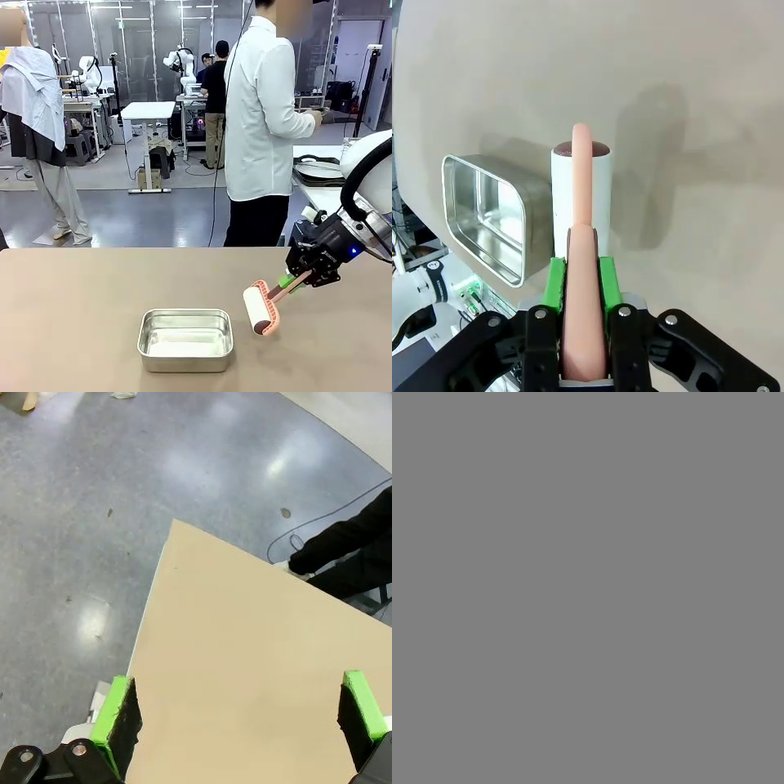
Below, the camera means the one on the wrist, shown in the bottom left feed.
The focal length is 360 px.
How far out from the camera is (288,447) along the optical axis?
2.448 meters

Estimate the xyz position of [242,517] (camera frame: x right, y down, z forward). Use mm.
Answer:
(243, -374, 1885)

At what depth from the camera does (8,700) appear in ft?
3.394

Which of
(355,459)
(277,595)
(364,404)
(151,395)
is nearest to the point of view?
(277,595)

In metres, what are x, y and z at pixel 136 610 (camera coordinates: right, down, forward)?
(-0.225, 0.086, 1.380)

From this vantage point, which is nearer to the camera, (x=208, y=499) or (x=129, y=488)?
(x=129, y=488)

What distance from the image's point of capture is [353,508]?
8.244 feet

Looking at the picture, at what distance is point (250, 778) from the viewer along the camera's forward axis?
1.371ft

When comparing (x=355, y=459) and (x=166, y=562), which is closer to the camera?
(x=166, y=562)

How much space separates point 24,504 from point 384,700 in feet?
4.562

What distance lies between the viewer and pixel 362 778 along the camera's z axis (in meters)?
0.076

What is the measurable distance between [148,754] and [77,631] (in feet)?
3.058

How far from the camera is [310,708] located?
50.6 centimetres

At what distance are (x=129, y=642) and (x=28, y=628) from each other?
368 mm

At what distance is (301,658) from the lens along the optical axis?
1.768ft

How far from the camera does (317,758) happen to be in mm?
473

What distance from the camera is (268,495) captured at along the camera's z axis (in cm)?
207.8

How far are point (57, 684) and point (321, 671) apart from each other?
901mm

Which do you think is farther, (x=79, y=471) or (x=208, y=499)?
(x=208, y=499)

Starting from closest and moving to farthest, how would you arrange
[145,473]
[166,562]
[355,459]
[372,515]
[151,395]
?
[166,562], [372,515], [145,473], [151,395], [355,459]

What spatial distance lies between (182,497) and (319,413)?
216.3 centimetres

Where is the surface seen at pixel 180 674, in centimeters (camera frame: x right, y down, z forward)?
(-2.0, 10.7, 44.3)

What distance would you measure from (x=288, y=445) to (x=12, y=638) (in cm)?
221.7
